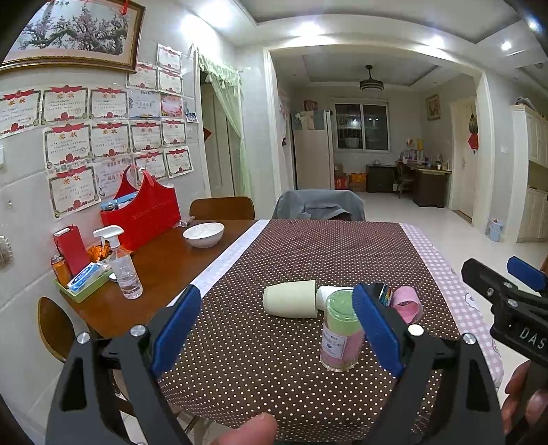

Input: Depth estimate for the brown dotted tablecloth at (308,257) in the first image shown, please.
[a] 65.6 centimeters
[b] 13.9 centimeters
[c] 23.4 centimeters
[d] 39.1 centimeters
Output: a
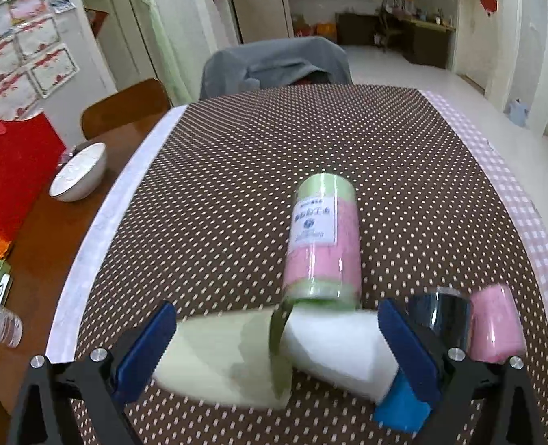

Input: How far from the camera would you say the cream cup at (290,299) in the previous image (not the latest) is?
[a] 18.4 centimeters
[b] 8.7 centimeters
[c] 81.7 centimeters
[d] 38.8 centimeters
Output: d
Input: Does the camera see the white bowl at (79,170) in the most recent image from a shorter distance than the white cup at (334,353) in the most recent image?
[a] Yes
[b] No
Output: b
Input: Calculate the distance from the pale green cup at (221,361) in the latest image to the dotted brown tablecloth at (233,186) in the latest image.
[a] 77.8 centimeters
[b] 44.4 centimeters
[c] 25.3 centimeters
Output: c
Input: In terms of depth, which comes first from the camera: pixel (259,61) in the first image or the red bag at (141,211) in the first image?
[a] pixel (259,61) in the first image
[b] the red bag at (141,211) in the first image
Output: b
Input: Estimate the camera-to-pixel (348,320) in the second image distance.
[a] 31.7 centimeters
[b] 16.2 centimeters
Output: b
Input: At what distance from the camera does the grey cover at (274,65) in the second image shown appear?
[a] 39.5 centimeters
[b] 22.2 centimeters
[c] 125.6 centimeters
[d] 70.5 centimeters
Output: d
